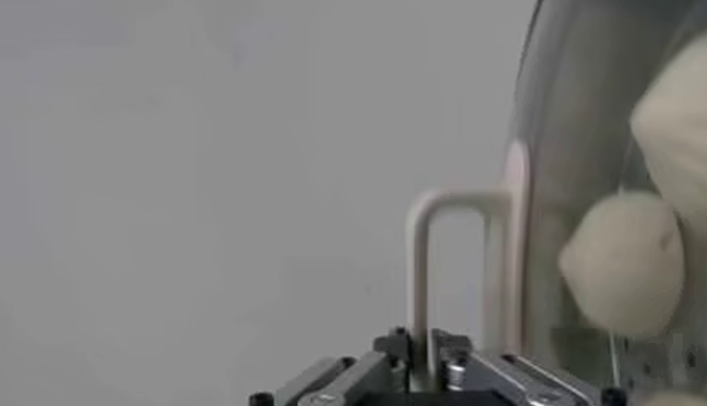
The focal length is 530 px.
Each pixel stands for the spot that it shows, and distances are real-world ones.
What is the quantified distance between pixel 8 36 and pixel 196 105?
0.185 m

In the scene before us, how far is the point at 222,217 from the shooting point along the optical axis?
0.531 metres

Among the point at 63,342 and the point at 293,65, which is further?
the point at 63,342

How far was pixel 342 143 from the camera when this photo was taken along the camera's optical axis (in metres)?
0.513

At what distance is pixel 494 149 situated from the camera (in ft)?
1.636

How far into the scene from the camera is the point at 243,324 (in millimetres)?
543

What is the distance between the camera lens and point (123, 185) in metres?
0.534

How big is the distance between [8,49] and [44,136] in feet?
0.280

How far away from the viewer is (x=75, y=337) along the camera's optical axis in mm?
554

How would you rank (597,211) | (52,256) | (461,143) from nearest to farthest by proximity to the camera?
(597,211), (461,143), (52,256)

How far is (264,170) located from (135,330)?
21.1 centimetres

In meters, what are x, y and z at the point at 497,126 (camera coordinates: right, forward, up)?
(0.137, 0.496, 0.072)

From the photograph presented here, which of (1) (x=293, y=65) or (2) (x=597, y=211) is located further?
(1) (x=293, y=65)

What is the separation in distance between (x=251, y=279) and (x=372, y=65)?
9.41 inches

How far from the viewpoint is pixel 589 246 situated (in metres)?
0.264

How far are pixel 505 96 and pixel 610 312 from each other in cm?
28.1

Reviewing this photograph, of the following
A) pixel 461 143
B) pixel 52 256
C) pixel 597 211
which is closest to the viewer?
pixel 597 211

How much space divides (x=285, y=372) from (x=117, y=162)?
265 mm

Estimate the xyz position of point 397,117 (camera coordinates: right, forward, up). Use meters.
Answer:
(0.042, 0.505, 0.081)

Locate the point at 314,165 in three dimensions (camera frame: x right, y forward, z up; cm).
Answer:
(-3.6, 51.8, 3.5)

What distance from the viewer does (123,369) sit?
55.5 centimetres

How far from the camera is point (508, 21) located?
0.484m
